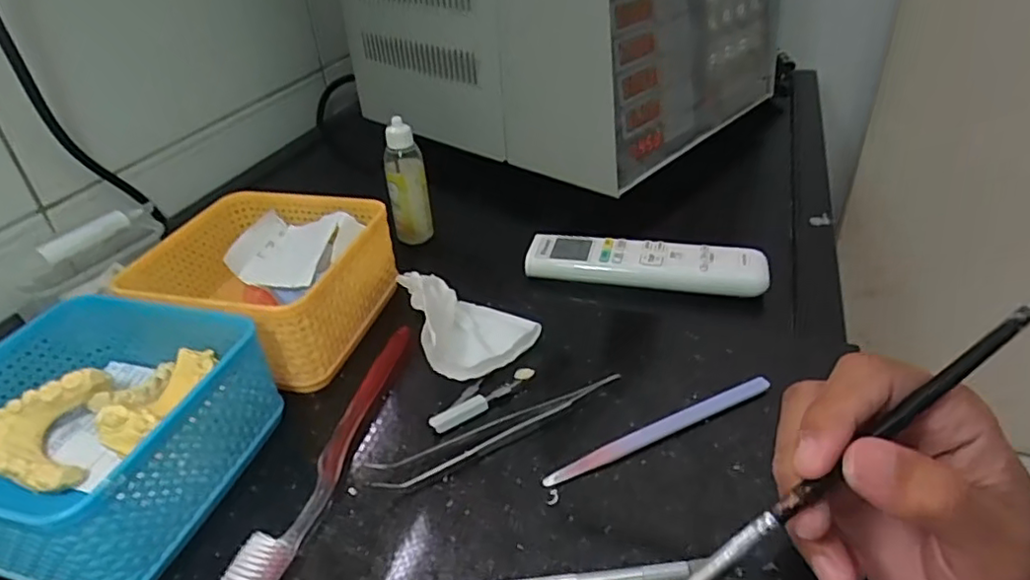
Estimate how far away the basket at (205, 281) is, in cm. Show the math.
Edges: (110, 287), (396, 287)
Actual size across the line of sight ≈ 18.8 cm
Size in the image = 396 − 110 = 286 px
Focal length ≈ 620 px
Distance = focal length × actual size ÷ size in the image = 620 × 18.8 ÷ 286 = 40.8 cm
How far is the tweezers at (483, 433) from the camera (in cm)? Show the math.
Edges: (366, 468), (621, 375)
Actual size across the line of sight ≈ 14.4 cm
Size in the image = √((621 − 366)² + (468 − 375)²) = 271 px
Distance = focal length × actual size ÷ size in the image = 620 × 14.4 ÷ 271 = 32.9 cm
